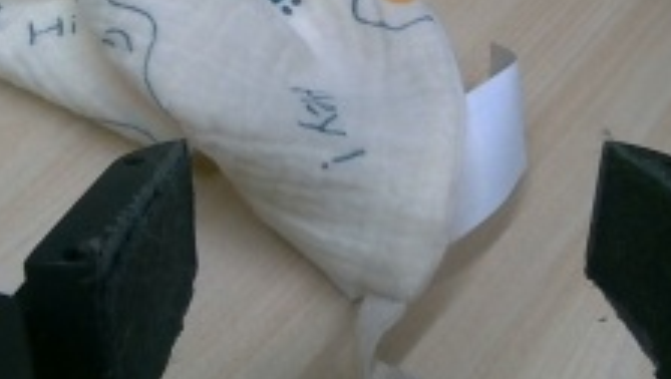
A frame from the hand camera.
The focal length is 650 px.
Give me the depth of pixel column 383, row 263. Measure in mm. Reply in plain English.

I'd estimate 150mm.

Where in the image do you see the crumpled cream cloth, and how far from the camera (in mm)?

column 197, row 10, 152mm

In this photo, does pixel column 660, row 172 lie less than 62mm from the point the shot was taken from?

no

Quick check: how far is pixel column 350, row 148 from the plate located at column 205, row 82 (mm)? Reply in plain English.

I can't spot any plate.

